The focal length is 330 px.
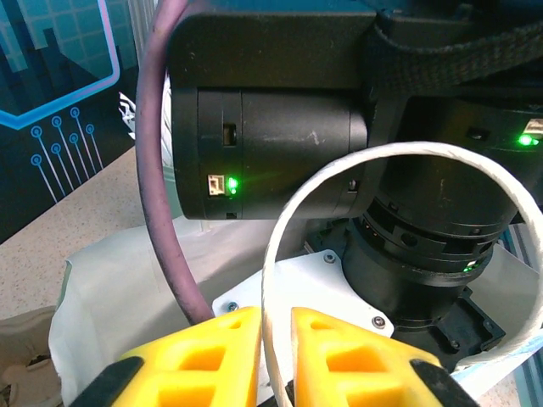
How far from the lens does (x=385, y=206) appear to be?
127 millimetres

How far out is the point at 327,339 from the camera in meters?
0.07

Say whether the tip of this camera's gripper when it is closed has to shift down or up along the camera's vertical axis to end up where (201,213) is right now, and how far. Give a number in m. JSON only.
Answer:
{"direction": "up", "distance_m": 0.031}

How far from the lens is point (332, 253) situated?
0.575ft

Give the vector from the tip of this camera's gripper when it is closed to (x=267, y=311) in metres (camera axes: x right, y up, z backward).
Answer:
(-0.002, 0.000, -0.010)

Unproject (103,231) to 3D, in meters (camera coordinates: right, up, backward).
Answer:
(-0.262, -0.045, -0.513)

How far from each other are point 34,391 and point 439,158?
37.5cm

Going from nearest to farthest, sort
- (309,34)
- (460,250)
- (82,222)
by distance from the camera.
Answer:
(309,34), (460,250), (82,222)

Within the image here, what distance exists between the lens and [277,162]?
0.09 m

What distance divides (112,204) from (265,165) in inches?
21.41

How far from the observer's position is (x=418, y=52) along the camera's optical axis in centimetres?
7.3

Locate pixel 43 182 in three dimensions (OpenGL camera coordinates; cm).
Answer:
(-36.4, 3.3, -52.2)

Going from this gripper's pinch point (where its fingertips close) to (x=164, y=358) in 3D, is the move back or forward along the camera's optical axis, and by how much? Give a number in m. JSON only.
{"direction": "back", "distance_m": 0.030}

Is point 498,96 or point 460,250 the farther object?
point 460,250

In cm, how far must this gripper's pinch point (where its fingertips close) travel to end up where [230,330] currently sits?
2.2

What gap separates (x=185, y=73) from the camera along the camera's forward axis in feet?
0.27

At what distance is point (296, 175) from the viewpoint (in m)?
0.09

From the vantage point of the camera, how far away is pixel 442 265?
126 mm

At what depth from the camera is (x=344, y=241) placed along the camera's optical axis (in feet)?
0.61

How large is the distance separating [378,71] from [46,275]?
0.51m

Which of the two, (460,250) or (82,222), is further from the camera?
(82,222)

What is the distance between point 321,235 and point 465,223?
8.6 cm

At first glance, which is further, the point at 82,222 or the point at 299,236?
the point at 82,222

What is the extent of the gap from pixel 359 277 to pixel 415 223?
0.143 ft

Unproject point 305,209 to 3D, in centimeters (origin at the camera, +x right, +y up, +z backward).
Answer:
(1.0, -0.2, -10.2)

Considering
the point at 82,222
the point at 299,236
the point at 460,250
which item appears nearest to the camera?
the point at 460,250

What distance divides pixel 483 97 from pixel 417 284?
0.08 metres
